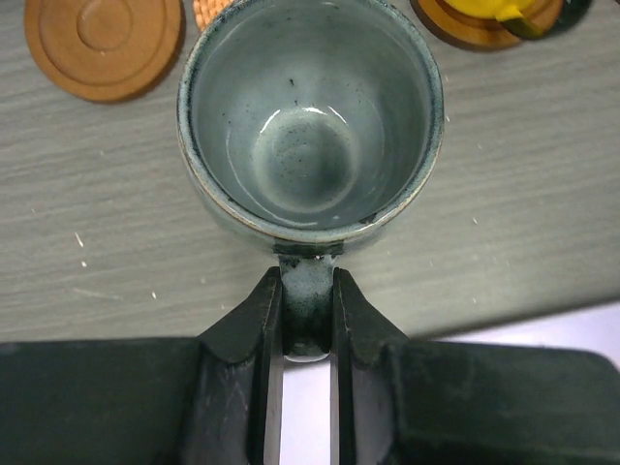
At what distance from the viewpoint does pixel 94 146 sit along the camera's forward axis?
0.266m

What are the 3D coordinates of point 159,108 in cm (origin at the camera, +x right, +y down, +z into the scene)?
(-10.5, -8.7, 26.3)

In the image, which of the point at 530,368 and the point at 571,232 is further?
the point at 571,232

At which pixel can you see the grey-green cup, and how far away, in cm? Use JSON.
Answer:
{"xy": [310, 116], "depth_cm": 15.2}

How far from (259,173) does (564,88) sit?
0.223 m

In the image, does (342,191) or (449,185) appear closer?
(342,191)

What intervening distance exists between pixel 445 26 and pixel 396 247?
0.477 ft

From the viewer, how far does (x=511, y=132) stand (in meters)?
0.250

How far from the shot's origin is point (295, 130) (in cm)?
15.2

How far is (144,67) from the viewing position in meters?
0.254

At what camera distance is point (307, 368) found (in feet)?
0.837

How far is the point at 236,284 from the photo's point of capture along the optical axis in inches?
10.26

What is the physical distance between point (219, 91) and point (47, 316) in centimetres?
23.5

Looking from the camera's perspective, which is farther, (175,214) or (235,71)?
(175,214)

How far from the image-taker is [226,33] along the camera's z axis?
0.117m

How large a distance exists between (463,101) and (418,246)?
0.101m

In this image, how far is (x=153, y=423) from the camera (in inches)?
1.51

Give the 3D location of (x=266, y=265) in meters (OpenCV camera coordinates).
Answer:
(-0.030, 0.022, 0.259)
